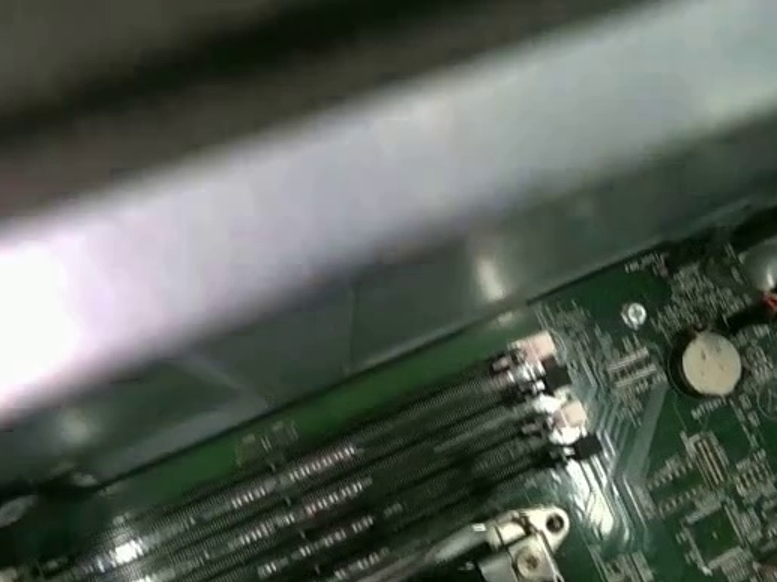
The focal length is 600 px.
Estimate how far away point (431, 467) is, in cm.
17.2
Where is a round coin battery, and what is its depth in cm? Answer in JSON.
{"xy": [710, 360], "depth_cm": 18.4}
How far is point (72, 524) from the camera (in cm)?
15.8
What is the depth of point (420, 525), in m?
0.169
